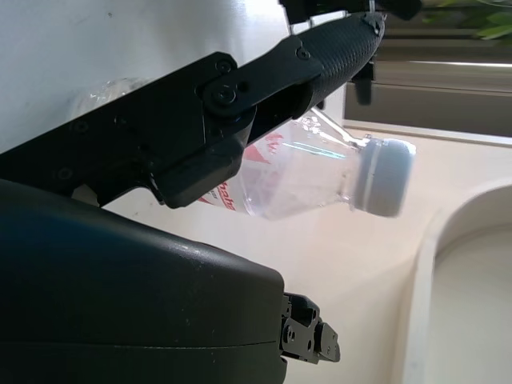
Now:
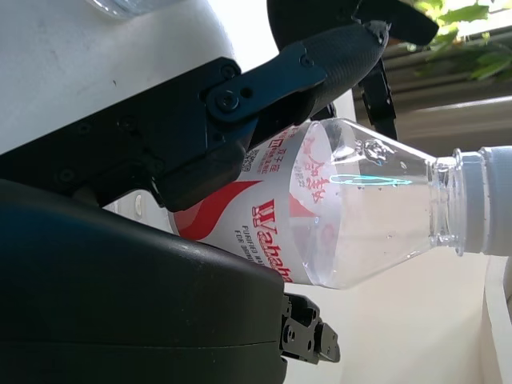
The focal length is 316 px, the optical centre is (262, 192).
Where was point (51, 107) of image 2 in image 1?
[52, 35]
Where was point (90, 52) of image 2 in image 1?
out of view
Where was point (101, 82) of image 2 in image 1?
[97, 14]
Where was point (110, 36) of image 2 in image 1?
out of view
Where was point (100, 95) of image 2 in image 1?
[95, 27]
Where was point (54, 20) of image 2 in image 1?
out of view
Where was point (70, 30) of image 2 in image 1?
out of view
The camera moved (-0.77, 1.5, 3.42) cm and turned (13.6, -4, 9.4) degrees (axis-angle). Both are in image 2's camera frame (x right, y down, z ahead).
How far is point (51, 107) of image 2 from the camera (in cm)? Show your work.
In image 1: (52, 35)
Lens distortion: small
Corrected for the turn = (52, 35) rotated by (-13.6, 4, -9.4) degrees = (81, 154)
Shift in y = 154 - 107 = 47 px
Pixels from centre = 154 - 192 = -38 px
Depth = (focal length * move down - pixels from centre * move ahead) / shift = (316 * 1.5 - (-38) * 3.42) / 47 = (474 - (-129.96)) / 47 = 603.96 / 47 = 12.9 cm
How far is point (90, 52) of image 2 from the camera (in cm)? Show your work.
In image 1: out of view, so can't triangulate
Estimated depth: about 13.9 cm
